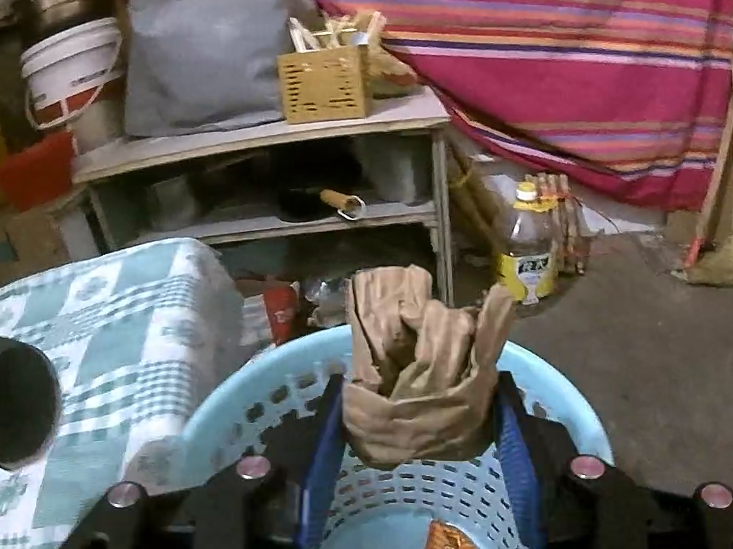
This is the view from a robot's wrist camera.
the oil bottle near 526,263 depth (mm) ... 1061
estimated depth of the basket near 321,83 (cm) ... 73
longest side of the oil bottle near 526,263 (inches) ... 13
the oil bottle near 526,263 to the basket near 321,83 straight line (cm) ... 63
